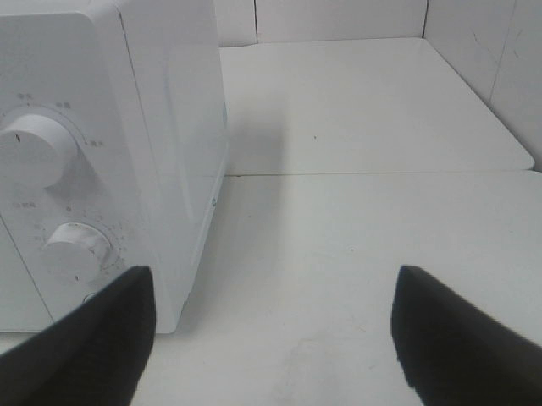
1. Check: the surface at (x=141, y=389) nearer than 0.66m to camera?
yes
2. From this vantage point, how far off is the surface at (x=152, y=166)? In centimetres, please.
27.3cm
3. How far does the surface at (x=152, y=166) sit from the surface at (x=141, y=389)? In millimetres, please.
162mm
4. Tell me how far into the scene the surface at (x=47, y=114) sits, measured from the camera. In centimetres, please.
22.7cm
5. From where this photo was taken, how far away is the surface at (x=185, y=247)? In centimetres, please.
35.2cm
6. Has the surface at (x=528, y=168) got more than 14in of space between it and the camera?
yes
